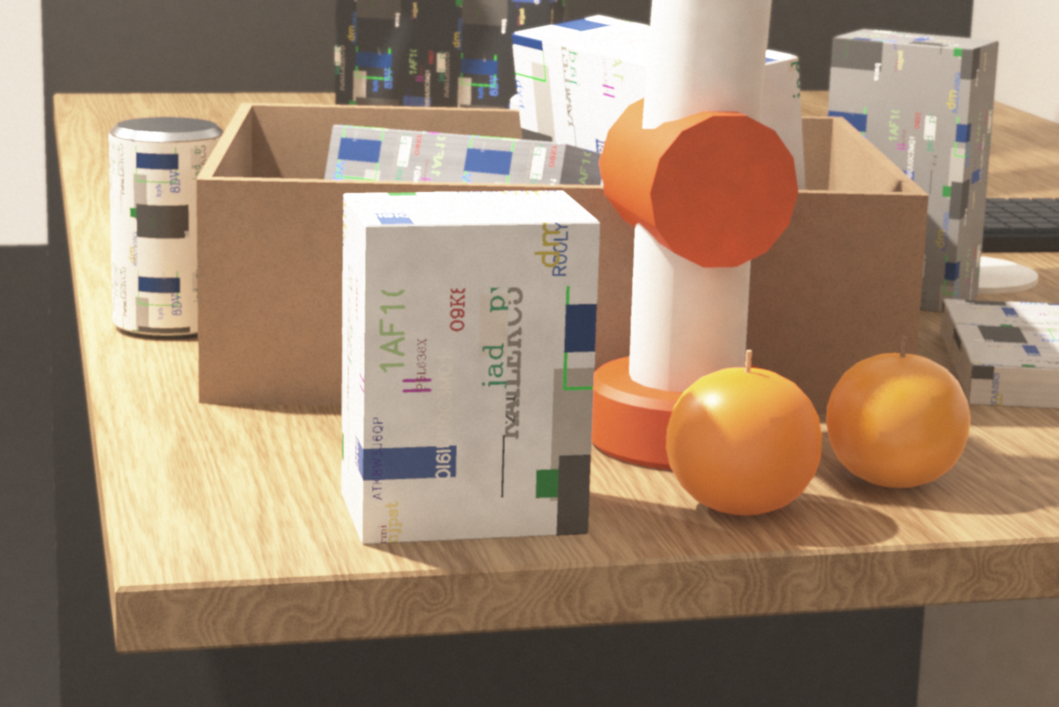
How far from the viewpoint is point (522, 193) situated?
39.43 inches

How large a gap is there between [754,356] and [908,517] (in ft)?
0.578

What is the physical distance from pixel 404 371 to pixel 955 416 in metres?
0.270

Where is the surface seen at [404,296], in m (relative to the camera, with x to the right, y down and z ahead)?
(-0.053, -0.024, 0.935)

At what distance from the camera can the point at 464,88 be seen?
1695 millimetres

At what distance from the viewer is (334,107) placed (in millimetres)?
1378

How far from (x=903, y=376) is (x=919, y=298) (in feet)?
0.450

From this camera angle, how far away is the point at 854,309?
1.162 m

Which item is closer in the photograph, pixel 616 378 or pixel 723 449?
pixel 723 449

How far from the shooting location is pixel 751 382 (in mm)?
994

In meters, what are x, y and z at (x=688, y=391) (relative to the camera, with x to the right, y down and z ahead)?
(0.073, 0.017, 1.008)

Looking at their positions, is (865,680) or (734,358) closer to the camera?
(734,358)

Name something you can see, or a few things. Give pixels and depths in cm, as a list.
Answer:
- box [467, 364]: 94.9 cm

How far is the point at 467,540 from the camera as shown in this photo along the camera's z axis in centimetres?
97.1

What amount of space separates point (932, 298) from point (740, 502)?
17.99 inches

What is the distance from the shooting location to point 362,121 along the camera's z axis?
138.1cm

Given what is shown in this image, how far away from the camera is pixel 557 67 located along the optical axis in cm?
127.5

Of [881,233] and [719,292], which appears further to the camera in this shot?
[881,233]
